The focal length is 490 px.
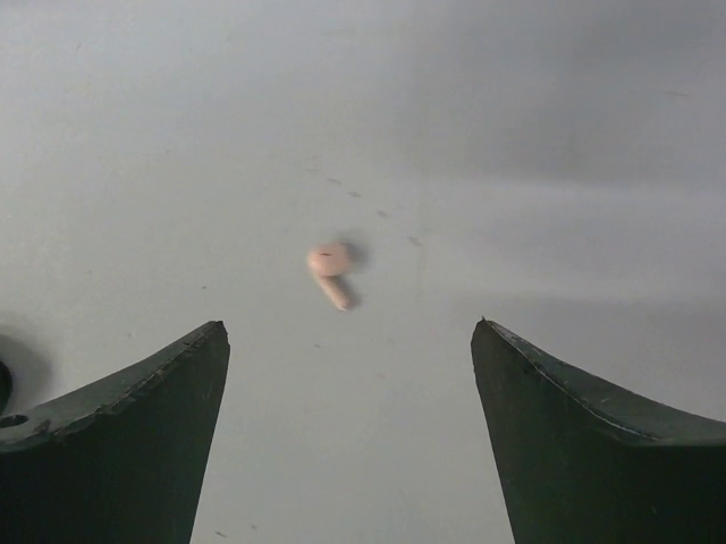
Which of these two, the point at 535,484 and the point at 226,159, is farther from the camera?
the point at 226,159

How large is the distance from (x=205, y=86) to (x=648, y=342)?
0.233 m

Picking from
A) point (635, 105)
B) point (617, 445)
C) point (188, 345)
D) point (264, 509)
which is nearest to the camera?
point (617, 445)

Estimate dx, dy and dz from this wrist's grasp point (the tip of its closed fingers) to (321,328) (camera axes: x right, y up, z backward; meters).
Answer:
(-0.015, -0.009, -0.080)

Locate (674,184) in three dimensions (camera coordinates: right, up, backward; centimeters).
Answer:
(13.6, 3.8, -21.5)

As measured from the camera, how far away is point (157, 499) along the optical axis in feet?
0.310

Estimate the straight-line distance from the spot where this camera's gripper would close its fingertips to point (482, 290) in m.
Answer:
0.095

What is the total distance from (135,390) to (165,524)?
31 mm

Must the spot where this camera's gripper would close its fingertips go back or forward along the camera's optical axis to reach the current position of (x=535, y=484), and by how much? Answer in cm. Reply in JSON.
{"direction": "back", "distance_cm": 4.9}

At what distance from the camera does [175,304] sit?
233mm

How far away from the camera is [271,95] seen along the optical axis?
0.724 feet

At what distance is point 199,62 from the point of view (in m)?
0.221

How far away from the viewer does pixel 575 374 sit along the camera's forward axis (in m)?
0.101

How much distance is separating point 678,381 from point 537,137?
12.8 centimetres

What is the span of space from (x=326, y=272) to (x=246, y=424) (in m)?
0.085

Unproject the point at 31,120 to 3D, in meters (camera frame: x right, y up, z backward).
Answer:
(-0.159, 0.072, -0.228)

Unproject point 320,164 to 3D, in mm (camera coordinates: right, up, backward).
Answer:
(-20, 49, -222)

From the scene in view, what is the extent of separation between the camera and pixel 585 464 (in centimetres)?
7.9

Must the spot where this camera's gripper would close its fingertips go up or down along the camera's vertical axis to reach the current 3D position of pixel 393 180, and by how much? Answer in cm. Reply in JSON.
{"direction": "up", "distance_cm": 5.9}

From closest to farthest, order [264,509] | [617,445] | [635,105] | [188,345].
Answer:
1. [617,445]
2. [188,345]
3. [635,105]
4. [264,509]

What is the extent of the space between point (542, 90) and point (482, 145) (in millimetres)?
35

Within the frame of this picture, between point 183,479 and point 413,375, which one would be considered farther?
point 413,375

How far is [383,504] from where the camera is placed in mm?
237

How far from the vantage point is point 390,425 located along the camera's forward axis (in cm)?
23.2

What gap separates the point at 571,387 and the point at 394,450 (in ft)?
0.515

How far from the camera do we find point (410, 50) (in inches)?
8.49

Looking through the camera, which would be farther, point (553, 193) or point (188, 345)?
point (553, 193)
